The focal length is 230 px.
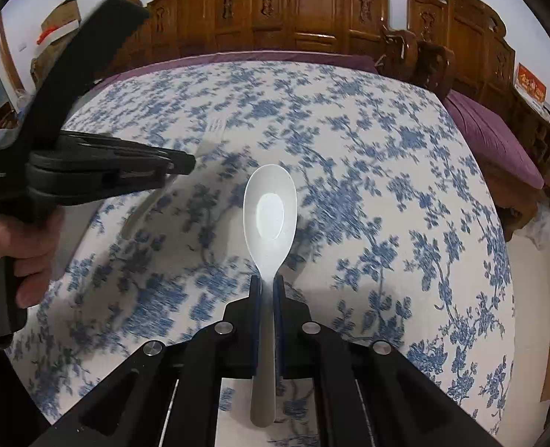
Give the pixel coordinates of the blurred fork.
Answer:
[214, 129]

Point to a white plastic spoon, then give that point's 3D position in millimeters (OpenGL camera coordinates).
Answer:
(269, 214), at (-3, 5, -145)

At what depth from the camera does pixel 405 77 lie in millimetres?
461

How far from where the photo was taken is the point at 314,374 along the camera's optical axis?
0.064m

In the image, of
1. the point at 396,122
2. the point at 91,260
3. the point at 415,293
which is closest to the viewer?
the point at 415,293

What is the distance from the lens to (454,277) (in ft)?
0.549

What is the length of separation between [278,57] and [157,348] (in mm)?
1087

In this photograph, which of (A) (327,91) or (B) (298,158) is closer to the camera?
(B) (298,158)

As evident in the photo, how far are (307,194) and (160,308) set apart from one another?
0.174m

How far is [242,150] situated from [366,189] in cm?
15.4

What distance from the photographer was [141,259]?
0.192m

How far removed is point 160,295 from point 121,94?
0.655 metres

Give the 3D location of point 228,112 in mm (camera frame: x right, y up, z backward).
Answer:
(-72, 176, -328)

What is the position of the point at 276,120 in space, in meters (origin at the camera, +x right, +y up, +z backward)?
(0.003, 0.149, -0.307)

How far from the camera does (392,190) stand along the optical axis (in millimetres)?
227

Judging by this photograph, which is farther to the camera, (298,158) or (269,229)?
(298,158)

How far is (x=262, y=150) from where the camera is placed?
0.876 ft

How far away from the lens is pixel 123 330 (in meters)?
0.153

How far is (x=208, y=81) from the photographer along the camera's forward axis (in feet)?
1.392
